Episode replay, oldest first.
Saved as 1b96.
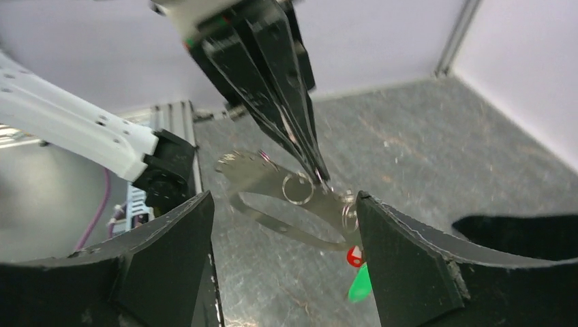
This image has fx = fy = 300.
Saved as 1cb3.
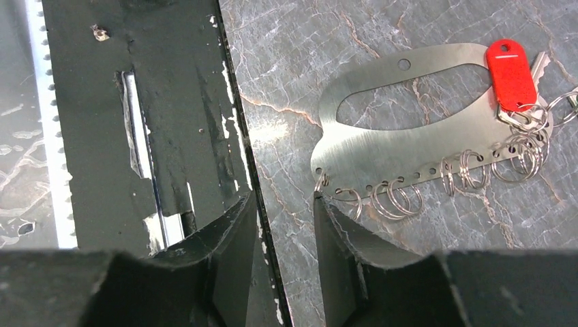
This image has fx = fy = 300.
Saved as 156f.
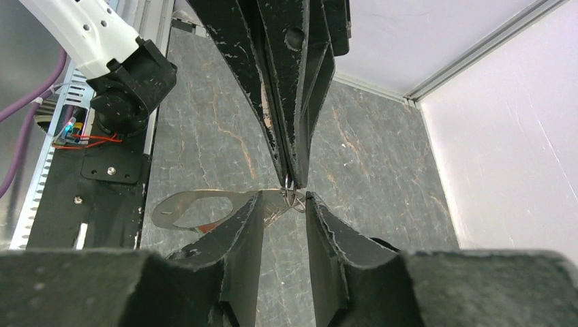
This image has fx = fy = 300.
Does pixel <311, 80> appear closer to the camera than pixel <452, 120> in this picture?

yes

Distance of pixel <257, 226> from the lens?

0.117 meters

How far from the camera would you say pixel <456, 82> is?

0.809 meters

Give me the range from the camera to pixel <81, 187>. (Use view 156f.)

0.380 meters

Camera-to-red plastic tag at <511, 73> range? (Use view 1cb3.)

0.179 meters

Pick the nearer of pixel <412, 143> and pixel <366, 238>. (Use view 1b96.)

pixel <366, 238>

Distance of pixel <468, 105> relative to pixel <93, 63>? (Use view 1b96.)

0.843 meters

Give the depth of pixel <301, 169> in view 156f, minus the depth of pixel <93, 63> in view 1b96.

-0.430 meters

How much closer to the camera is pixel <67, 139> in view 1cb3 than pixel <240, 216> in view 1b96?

0.310 meters

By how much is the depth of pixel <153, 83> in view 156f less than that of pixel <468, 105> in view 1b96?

0.367 meters

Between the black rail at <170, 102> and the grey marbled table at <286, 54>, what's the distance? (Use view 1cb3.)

0.082 meters

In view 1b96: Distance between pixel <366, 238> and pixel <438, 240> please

0.052 meters

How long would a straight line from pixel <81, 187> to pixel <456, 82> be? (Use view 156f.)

0.888 meters

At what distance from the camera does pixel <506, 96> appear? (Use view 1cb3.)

0.177 meters

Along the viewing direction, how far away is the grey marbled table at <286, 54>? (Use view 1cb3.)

0.193 meters

